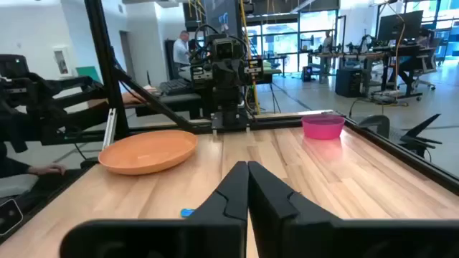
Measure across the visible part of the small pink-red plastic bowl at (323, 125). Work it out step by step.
Actual size ≈ 10.3 cm
Edge pixels: (303, 127), (342, 127)
Apparent size = 342 - 303 = 39 px
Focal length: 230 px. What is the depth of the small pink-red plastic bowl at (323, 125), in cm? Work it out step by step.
Depth = focal length × actual size / apparent size = 230 × 10.3 / 39 = 60.7 cm
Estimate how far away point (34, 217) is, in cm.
40.5
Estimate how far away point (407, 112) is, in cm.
356.0
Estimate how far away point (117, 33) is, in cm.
515.6
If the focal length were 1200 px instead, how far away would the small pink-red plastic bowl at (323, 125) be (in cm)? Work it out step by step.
Depth = focal length × actual size / apparent size = 1200 × 10.3 / 39 = 316.9 cm
